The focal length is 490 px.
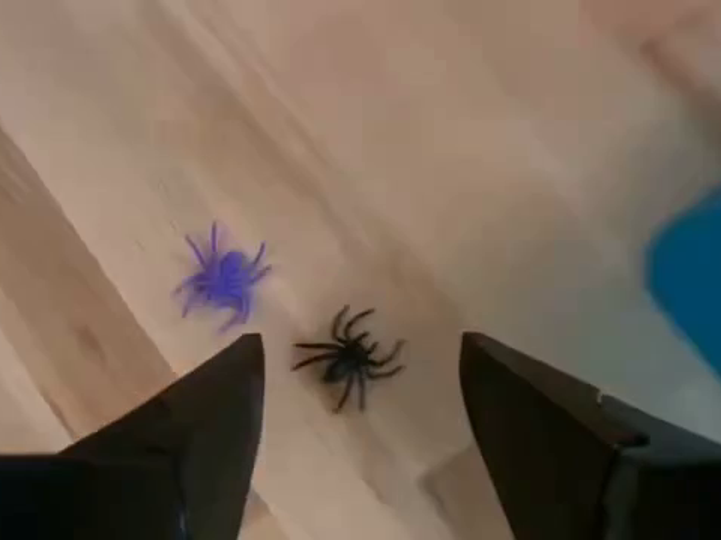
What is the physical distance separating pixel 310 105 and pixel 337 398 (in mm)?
93

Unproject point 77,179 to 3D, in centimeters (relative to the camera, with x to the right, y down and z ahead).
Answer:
(-9.5, -3.0, 15.6)

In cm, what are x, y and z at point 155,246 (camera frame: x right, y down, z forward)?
(-6.7, -0.8, 15.5)

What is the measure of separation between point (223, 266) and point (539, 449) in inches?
4.30

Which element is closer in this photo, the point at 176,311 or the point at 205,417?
the point at 205,417

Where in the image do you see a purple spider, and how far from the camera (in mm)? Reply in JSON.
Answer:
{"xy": [223, 278], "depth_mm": 154}

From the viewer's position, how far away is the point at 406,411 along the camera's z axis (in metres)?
0.15

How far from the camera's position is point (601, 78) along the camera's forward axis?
150 mm

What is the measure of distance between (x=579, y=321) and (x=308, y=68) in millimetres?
114

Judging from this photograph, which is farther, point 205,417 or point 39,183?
point 39,183

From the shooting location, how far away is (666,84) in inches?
5.91

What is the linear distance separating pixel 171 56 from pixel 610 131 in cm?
13.9

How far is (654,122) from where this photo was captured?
0.15 metres

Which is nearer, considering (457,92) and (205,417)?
(205,417)

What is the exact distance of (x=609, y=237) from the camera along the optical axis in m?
0.15

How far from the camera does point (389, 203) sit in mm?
152

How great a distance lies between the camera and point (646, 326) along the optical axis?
0.492 feet

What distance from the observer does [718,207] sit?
5.81 inches

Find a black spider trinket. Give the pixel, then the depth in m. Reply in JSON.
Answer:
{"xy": [349, 357], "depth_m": 0.152}
